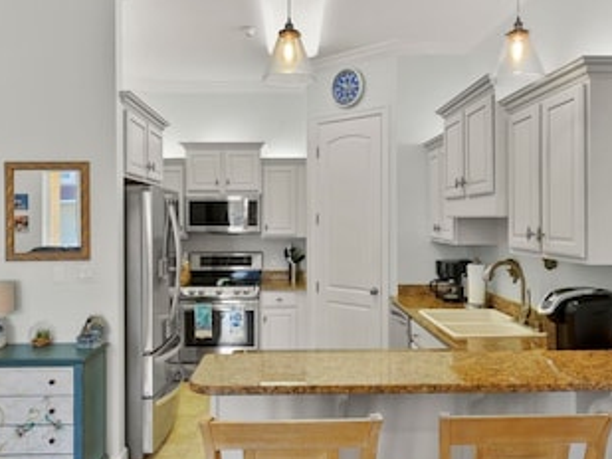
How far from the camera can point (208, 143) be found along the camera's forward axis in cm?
525

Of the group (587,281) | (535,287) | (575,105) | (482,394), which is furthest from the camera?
(535,287)

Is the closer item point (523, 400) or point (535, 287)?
point (523, 400)

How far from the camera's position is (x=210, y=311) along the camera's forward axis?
510 cm

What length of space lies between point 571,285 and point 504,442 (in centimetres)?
170

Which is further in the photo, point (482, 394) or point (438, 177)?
point (438, 177)

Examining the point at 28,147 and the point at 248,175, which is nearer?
the point at 28,147

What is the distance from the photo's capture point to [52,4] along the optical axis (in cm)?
309

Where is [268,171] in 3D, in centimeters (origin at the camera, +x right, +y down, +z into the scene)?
(-37, -57, 535)

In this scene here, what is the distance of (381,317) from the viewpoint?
172 inches

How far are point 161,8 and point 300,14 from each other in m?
0.92

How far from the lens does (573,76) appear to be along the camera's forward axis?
7.03 feet

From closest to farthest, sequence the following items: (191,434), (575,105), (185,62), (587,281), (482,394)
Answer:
(482,394)
(575,105)
(587,281)
(191,434)
(185,62)

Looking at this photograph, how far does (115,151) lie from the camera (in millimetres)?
3128

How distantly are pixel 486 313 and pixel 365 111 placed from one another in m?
1.97

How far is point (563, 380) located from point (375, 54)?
3300 mm

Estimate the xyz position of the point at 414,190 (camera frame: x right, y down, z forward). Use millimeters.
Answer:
(860, -313, 4373)

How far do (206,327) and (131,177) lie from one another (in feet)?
6.82

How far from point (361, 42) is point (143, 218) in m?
2.23

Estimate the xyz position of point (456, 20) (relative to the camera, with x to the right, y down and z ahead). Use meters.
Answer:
(1.06, -1.48, 3.85)

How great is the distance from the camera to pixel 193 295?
16.7 ft

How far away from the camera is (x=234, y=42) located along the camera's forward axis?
432 cm

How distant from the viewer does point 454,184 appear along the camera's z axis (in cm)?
353
